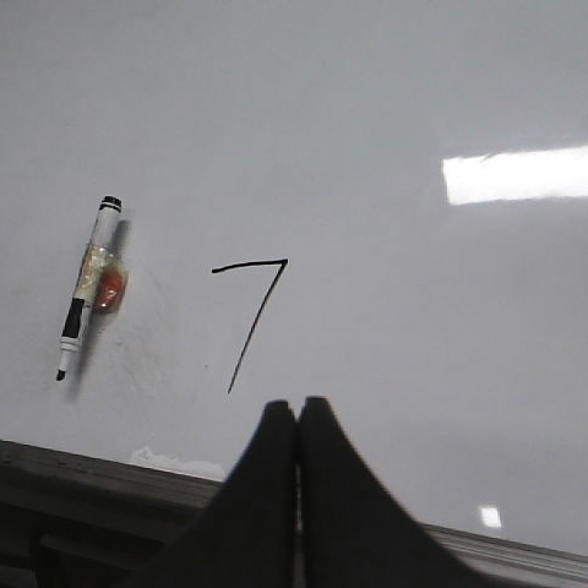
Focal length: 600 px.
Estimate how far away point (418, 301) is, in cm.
35.4
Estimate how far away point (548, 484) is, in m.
0.30
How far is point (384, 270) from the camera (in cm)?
36.9
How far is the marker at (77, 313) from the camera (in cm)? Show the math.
True size ≈ 13.6 cm
Edge pixels: (57, 380), (114, 197)
Size in pixels = sqrt((114 - 57)^2 + (380 - 197)^2) = 192 px
Depth = focal length * true size / size in pixels = 600 * 13.6 / 192 = 42.5 cm
